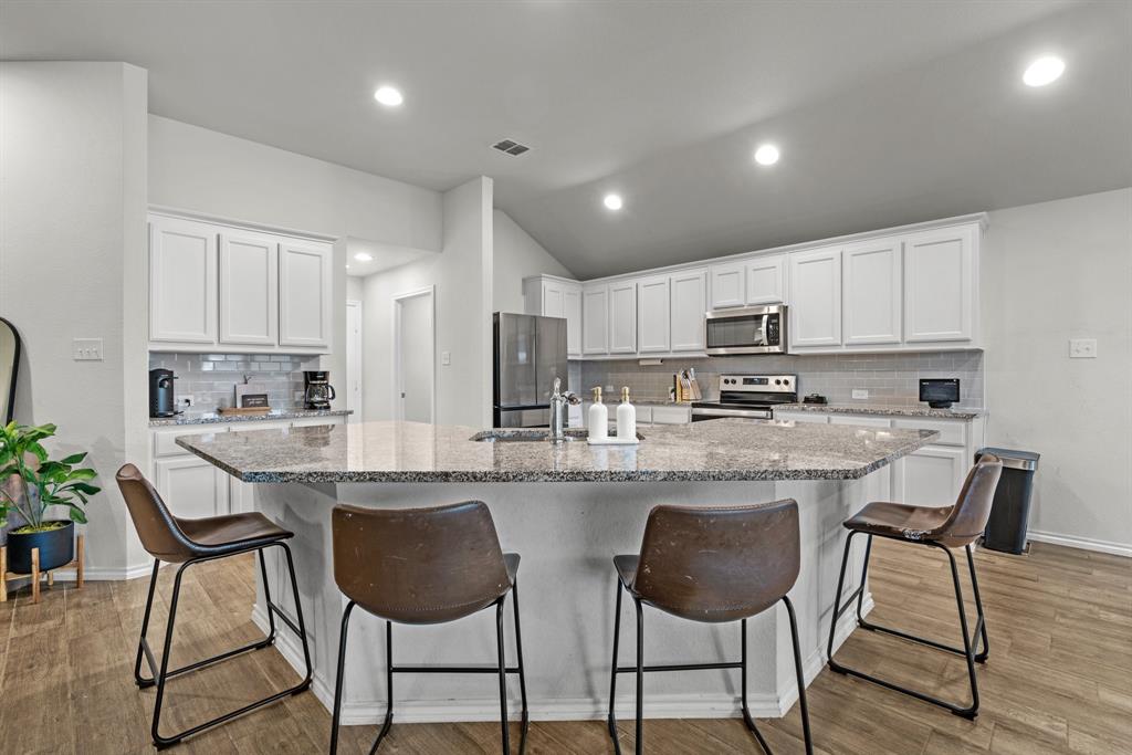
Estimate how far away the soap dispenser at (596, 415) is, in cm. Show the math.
Endpoints: (598, 386), (598, 444)
Physical span: about 23.4 cm
Span in the image = 444 - 386 = 58 px
Focal length: about 500 px
Depth = focal length * physical span / span in the image = 500 * 23.4 / 58 = 201.7 cm
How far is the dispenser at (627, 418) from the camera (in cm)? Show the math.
Endpoints: (623, 387), (628, 443)
Physical span: about 22.1 cm
Span in the image = sqrt((628 - 623)^2 + (443 - 387)^2) = 56 px
Depth = focal length * physical span / span in the image = 500 * 22.1 / 56 = 197.3 cm
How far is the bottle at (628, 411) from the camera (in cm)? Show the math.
Endpoints: (623, 387), (627, 443)
Physical span: about 22.1 cm
Span in the image = sqrt((627 - 623)^2 + (443 - 387)^2) = 56 px
Depth = focal length * physical span / span in the image = 500 * 22.1 / 56 = 197.3 cm
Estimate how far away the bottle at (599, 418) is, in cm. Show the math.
Endpoints: (598, 386), (597, 444)
Physical span: about 23.4 cm
Span in the image = sqrt((598 - 597)^2 + (444 - 386)^2) = 58 px
Depth = focal length * physical span / span in the image = 500 * 23.4 / 58 = 201.7 cm
